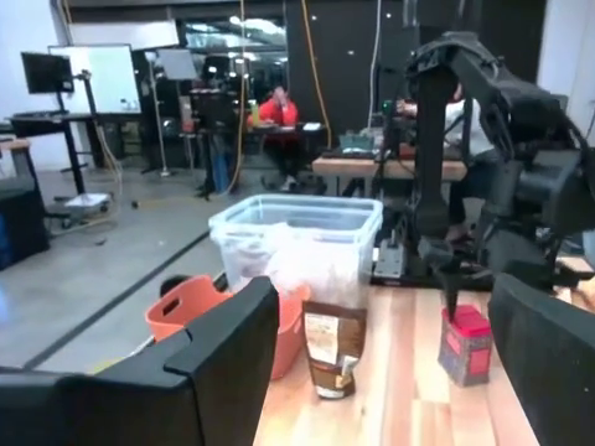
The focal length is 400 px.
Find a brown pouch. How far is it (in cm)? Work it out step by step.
Pixel: (335, 323)
Opposite edges: (308, 349), (362, 349)
Size in pixels = 362 - 308 = 54 px
Real size: about 6.9 cm
Distance from the camera = focal length * real size / size in pixels = 400 * 6.9 / 54 = 51.1 cm
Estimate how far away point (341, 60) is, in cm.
440.5
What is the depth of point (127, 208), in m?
4.546
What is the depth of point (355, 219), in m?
0.777
